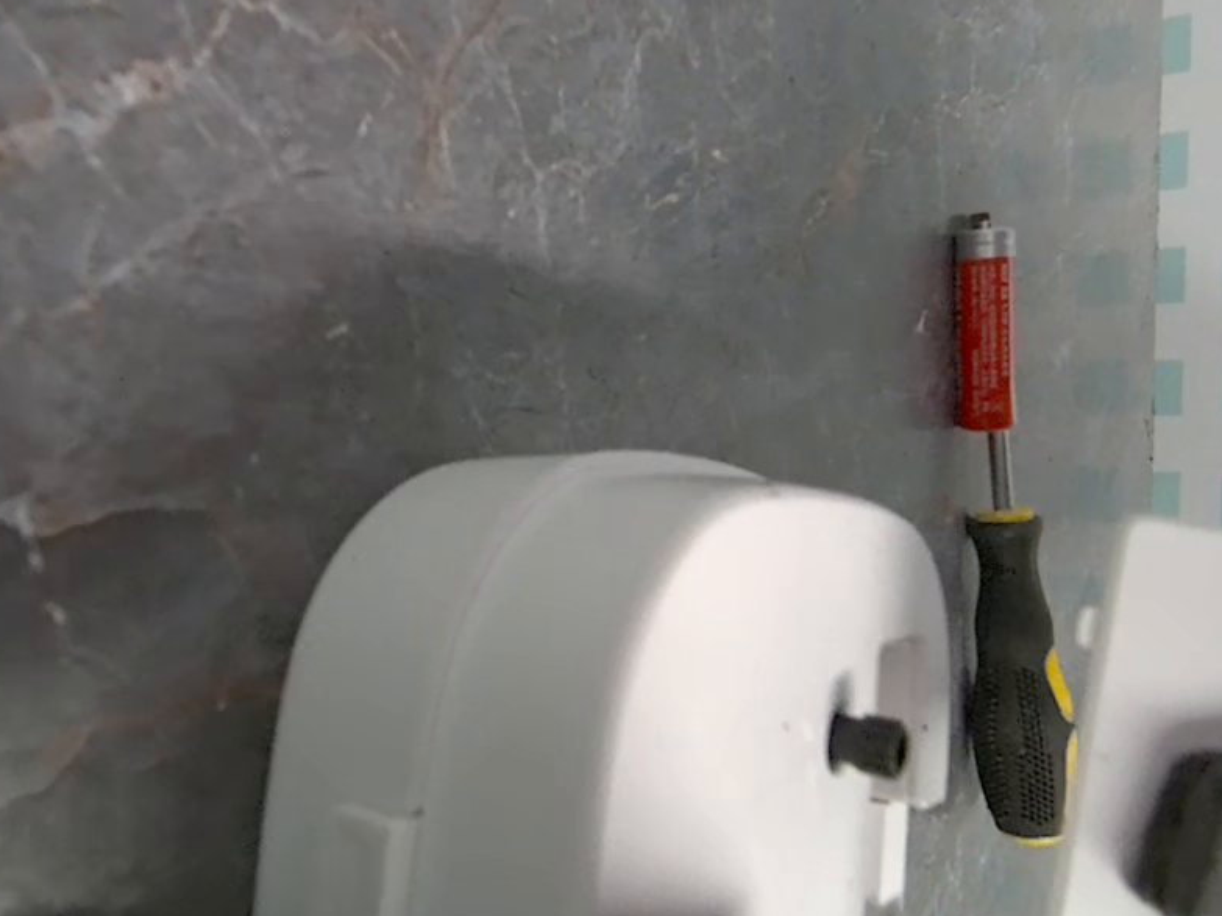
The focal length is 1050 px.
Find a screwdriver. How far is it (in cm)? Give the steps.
Position in the image: (1021, 717)
Endpoints: (1000, 229), (1024, 840)
Size in pixels = √((1024 − 1000)² + (840 − 229)²) = 611 px
True size ≈ 15.1 cm
Depth = focal length × true size / size in pixels = 1050 × 15.1 / 611 = 25.9 cm
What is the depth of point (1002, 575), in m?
0.278
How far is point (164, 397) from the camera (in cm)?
9.3
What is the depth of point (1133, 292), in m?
0.476
